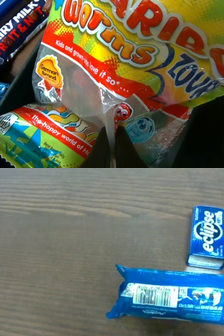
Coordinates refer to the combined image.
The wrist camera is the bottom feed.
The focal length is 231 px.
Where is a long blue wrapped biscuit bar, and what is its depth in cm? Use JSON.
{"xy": [215, 303], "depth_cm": 18.3}
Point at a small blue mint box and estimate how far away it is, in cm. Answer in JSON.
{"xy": [208, 236], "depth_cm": 24.5}
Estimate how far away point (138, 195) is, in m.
0.33
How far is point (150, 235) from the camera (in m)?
0.28
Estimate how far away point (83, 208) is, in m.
0.31
